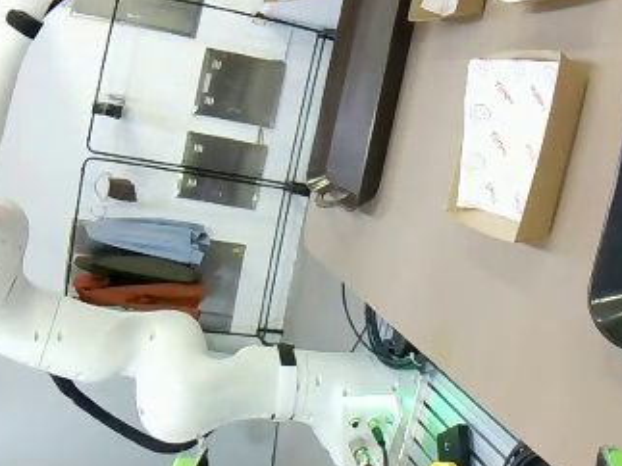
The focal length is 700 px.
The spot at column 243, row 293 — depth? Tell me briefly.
Estimated at 4376 millimeters.
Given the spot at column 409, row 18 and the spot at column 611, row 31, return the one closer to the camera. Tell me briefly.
The spot at column 611, row 31 is closer to the camera.
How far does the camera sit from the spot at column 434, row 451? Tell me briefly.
Roughly 888 millimeters from the viewpoint.
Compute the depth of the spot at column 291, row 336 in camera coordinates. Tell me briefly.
Around 4175 millimeters.
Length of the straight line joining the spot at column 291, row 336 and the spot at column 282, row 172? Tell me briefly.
Around 1007 millimeters.
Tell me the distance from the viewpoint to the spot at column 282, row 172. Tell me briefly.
I'd estimate 4331 millimeters.
